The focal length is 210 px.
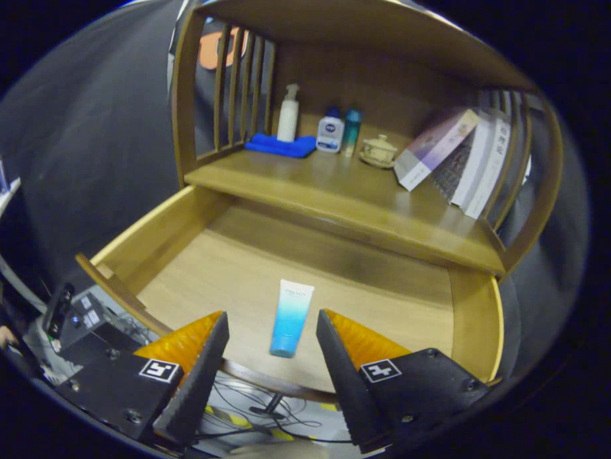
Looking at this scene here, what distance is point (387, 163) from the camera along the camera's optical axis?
43.8 cm

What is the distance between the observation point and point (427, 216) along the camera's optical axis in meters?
0.286

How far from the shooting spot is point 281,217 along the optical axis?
1.366 feet

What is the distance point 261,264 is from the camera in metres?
0.316

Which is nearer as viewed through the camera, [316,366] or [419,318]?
[316,366]

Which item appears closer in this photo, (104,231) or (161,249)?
(161,249)

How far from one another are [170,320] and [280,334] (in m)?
0.142

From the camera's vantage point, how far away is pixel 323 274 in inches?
12.62

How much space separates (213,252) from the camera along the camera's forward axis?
0.315 meters

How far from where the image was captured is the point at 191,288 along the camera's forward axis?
254 millimetres

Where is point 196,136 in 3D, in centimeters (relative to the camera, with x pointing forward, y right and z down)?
(86.7, -52.9, -54.3)

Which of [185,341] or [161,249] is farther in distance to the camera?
[161,249]

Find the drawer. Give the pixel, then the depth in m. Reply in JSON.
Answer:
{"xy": [165, 237], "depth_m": 0.262}

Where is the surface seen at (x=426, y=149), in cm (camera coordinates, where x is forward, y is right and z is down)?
(32.1, 23.2, -16.8)

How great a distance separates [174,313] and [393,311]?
307 millimetres

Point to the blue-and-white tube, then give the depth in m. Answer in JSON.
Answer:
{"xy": [290, 317], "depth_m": 0.235}

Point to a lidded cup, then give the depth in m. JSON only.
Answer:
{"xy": [379, 149], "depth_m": 0.418}

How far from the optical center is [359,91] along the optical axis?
0.401m

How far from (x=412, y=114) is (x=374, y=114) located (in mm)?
102

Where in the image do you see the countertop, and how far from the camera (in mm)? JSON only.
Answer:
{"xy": [350, 194], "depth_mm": 304}

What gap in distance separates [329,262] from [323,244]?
47 mm
